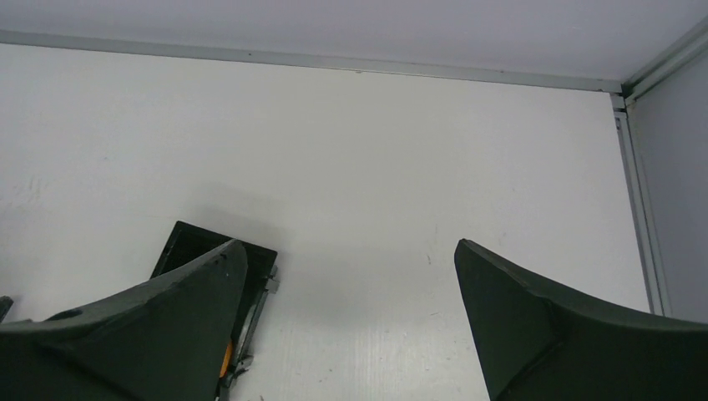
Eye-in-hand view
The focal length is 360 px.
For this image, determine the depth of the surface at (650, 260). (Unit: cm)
52.1
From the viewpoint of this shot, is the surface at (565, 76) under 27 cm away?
nope
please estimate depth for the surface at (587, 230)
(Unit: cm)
50.1
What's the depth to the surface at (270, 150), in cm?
51.4
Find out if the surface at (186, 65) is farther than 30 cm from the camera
yep
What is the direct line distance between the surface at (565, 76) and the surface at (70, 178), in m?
0.767
